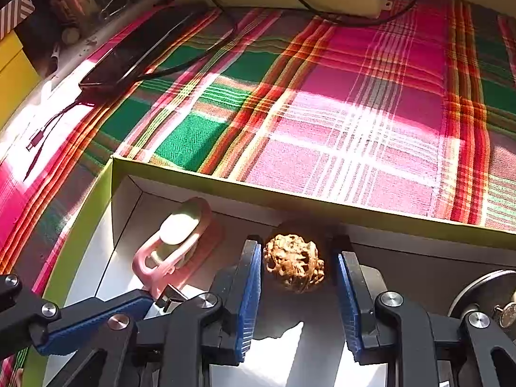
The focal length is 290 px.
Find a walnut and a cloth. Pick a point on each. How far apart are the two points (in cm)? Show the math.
Walnut: at (292, 261), depth: about 10.6 cm
Cloth: at (448, 110), depth: about 17.5 cm
Gap in the image plane: about 12.8 cm
Depth gap = 17.5 - 10.6 = 6.9 cm
Straight-line distance = sqrt(gap in the image plane^2 + depth gap^2) = sqrt(12.8^2 + 6.9^2) = 14.5 cm
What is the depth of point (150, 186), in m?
0.146
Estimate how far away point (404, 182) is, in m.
0.148
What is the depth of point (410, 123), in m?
0.171
